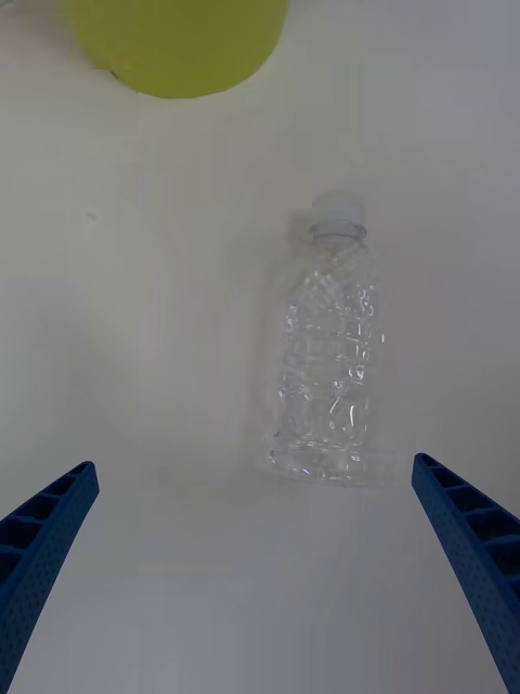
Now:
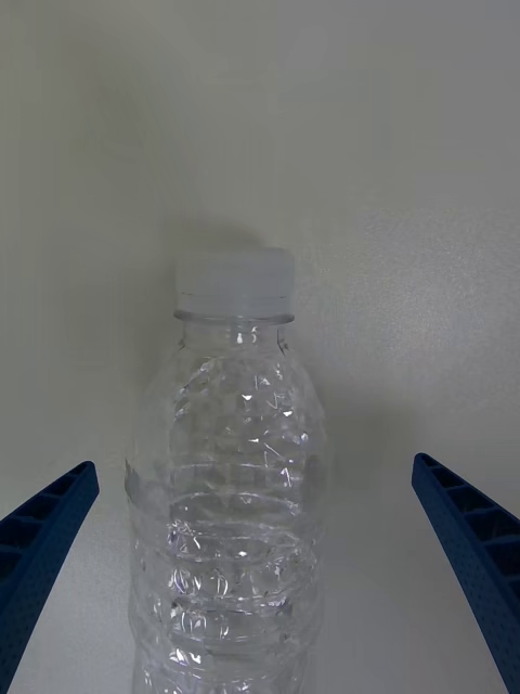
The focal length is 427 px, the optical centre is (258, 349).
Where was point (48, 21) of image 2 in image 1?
[243, 128]
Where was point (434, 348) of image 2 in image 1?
[429, 280]
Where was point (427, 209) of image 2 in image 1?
[419, 215]
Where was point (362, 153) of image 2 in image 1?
[386, 190]
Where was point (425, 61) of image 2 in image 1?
[412, 157]
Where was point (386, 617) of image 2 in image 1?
[414, 451]
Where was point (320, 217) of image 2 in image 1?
[367, 215]
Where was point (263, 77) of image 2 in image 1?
[340, 157]
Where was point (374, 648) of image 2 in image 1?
[408, 476]
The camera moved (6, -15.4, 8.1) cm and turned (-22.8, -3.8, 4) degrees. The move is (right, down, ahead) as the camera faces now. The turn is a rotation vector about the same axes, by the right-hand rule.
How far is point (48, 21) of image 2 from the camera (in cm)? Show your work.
Same point in image 1: (243, 128)
Lens distortion: small
Corrected for the turn = (243, 128) rotated by (22.8, 3.8, -4) degrees = (243, -160)
Disparity in x = 243 − 48 = 195 px
Pixels from centre = 243 − 258 = -15 px
Depth = (focal length × move right − pixels from centre × move ahead) ÷ disparity = (427 × 6 − (-15) × 8.1) ÷ 195 = (2562 − (-121.5)) ÷ 195 = 2683.5 ÷ 195 = 13.8 cm
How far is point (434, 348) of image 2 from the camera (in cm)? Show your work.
Same point in image 1: (429, 280)
Lens distortion: small
Corrected for the turn = (429, 280) rotated by (22.8, 3.8, -4) degrees = (483, 60)
Disparity in y = 60 − 348 = -288 px
Pixels from centre = 60 − 349 = -289 px
Depth = (focal length × move down − pixels from centre × move ahead) ÷ disparity = (427 × (-15.4) − (-289) × 8.1) ÷ (-288) = (-6575.8 − (-2340.9)) ÷ (-288) = -4234.9 ÷ (-288) = 14.7 cm
